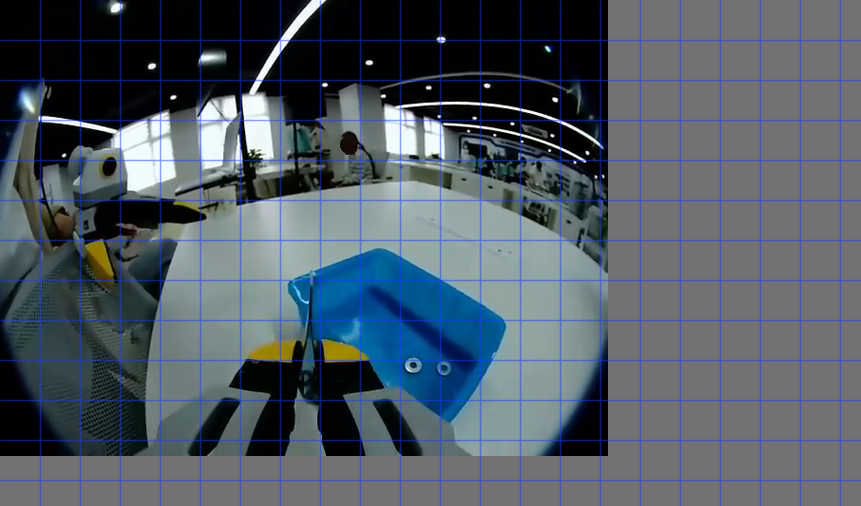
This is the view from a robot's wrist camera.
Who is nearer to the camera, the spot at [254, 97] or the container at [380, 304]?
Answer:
container at [380, 304]
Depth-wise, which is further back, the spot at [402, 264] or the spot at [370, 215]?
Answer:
spot at [370, 215]
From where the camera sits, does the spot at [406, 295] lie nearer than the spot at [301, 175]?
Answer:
yes
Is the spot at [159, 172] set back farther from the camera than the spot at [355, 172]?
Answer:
yes
